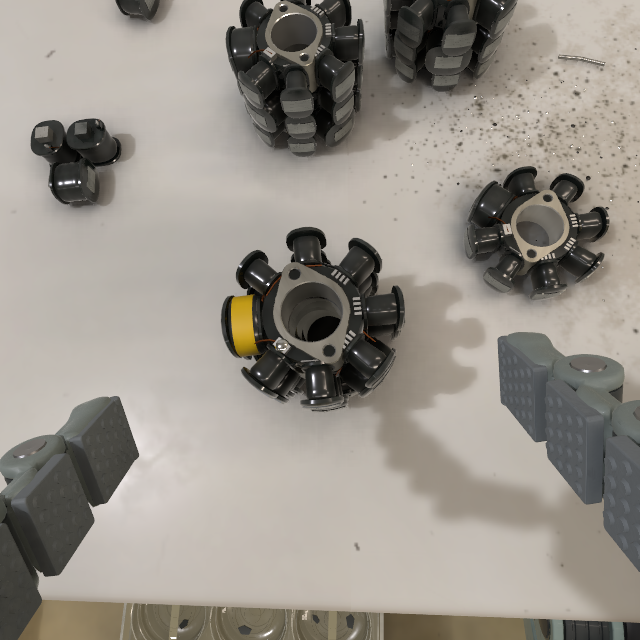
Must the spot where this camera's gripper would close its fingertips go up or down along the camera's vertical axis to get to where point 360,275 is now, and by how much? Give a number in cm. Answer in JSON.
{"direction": "up", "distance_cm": 4.6}

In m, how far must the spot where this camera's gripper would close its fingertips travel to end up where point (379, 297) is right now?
0.089

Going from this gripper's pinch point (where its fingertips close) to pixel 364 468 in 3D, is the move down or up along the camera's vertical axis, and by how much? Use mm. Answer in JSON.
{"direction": "down", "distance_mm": 70}

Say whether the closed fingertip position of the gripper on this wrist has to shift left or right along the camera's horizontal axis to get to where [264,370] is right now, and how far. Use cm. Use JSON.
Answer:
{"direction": "left", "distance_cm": 2.3}

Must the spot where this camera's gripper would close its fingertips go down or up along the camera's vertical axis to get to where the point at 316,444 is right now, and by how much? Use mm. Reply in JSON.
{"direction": "down", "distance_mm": 56}

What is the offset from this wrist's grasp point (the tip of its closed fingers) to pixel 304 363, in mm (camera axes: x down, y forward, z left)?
(-4, 71, 4)

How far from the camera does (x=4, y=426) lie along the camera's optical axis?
1.074 ft

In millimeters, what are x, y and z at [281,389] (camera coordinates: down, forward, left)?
(36, 244, 20)

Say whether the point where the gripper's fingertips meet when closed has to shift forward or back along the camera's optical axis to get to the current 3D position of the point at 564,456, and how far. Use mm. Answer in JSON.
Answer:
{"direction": "back", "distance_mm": 39}

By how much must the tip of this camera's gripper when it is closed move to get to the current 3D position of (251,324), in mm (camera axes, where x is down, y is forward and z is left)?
(-22, 74, 29)

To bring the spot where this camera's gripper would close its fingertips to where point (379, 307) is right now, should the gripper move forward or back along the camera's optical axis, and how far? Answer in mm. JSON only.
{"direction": "forward", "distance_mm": 73}

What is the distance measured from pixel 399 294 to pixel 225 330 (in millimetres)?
83

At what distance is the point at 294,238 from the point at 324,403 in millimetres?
84

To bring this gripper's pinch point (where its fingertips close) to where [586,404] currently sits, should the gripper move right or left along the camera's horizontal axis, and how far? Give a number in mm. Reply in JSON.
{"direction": "right", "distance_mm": 60}

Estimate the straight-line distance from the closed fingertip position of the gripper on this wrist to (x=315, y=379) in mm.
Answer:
67

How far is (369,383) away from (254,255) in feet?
0.273

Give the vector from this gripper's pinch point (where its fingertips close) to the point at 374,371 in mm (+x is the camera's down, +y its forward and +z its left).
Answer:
(0, 70, -28)

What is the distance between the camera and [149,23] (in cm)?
40.5

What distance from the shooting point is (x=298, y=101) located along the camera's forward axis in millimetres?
291

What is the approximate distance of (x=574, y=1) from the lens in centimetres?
37.4
